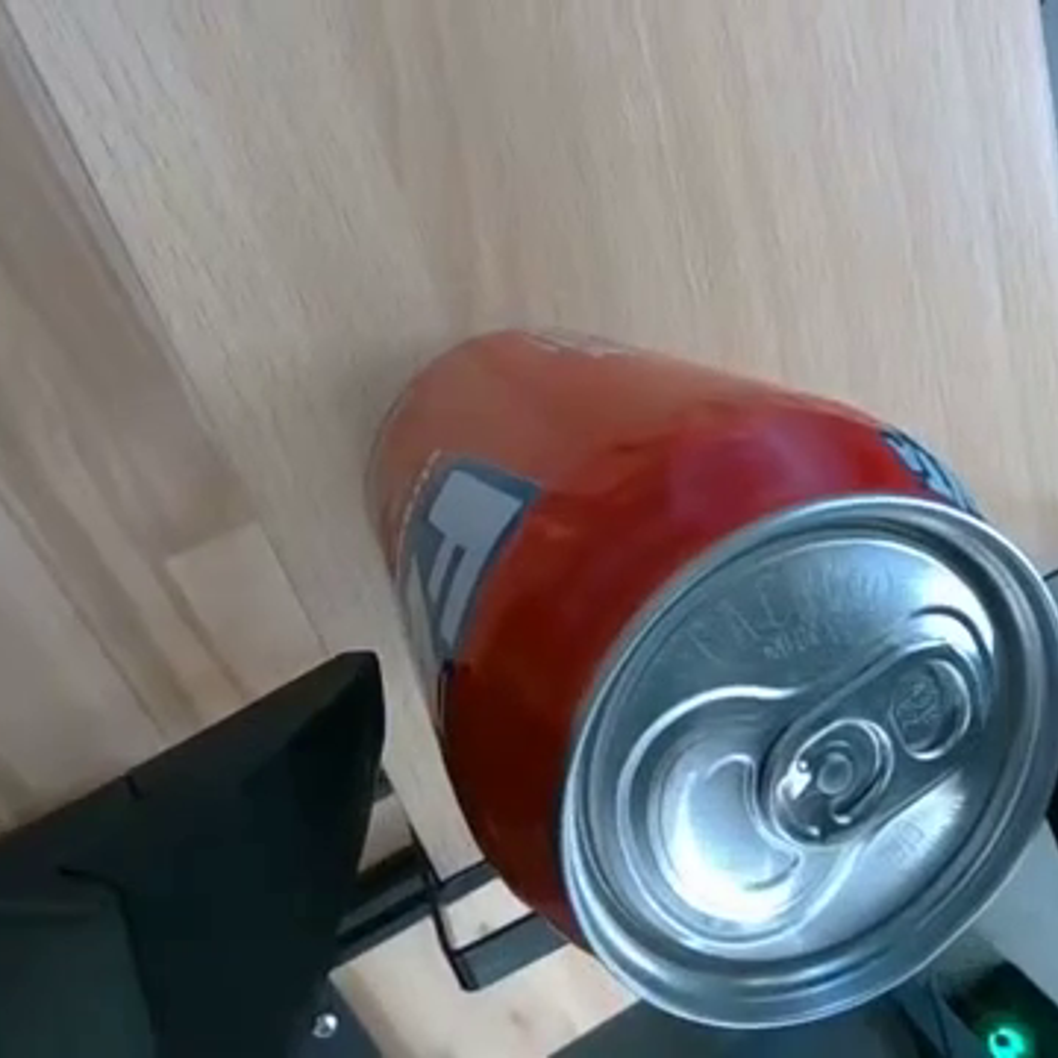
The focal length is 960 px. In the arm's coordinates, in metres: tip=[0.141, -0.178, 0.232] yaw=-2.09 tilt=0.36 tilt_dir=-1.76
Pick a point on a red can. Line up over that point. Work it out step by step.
Red can: at (648, 615)
Spot straight below the gripper: (728, 690)
Error right in the picture ≈ -0.018 m
Error up in the picture ≈ 0.019 m
Picture right, in the arm's axes = (cos(yaw), sin(yaw)) = (cos(-2.09), sin(-2.09)) = (-0.496, -0.868)
Picture up, in the arm's axes = (-sin(yaw), cos(yaw)) = (0.868, -0.496)
Move = error right · picture right + error up · picture up = -0.018 · (-0.496, -0.868) + 0.019 · (0.868, -0.496) = (0.025, 0.006) m
Target = tip + move = (0.141, -0.178) + (0.025, 0.006) = (0.166, -0.172) m
Distance to move = √(0.025² + 0.006²) = 0.026 m
Lined up before moving (within 0.02 m)? 0.026 ≥ 0.02, so no
